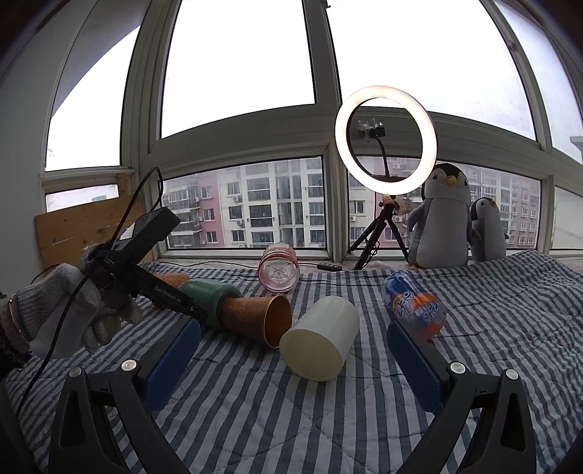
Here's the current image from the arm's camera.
Depth to the spot at (439, 194), please. Report lengths in millimeters.

I'd say 477 mm.

Say the depth of the spot at (387, 96). Report lengths in millimeters.

I'd estimate 344 mm.

depth from camera for the spot at (302, 113)
Report lengths in millimeters.

Depth: 544 mm.

Is the spot at (374, 351) nearer to the point the photo was taken from than the spot at (447, 160)?

yes

From where this photo was taken, how far away is the spot at (408, 345)? Report lengths in millimeters.

About 81 mm.

Estimate the camera's range to the spot at (261, 220). Report lengths in millimeters.

The camera is 726 mm from the spot at (261, 220).

How far off is the spot at (447, 160) from the spot at (408, 345)? Report lengths in millimeters.

Looks like 654 mm.

